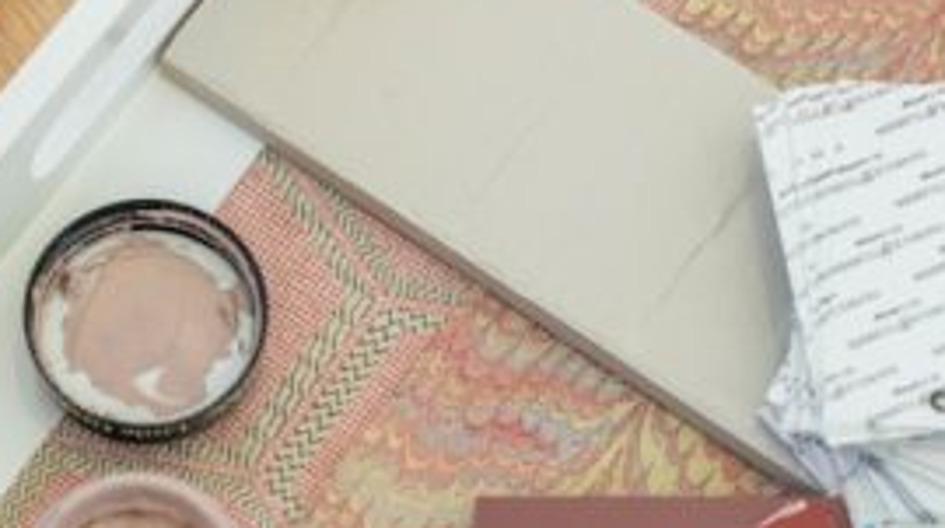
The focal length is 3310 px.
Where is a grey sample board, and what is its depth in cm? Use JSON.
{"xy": [516, 134], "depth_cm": 78.3}
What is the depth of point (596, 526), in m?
0.75
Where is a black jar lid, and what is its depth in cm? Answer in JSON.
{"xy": [145, 319], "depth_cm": 77.0}
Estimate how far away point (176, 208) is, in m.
0.77
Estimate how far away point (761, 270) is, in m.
0.77
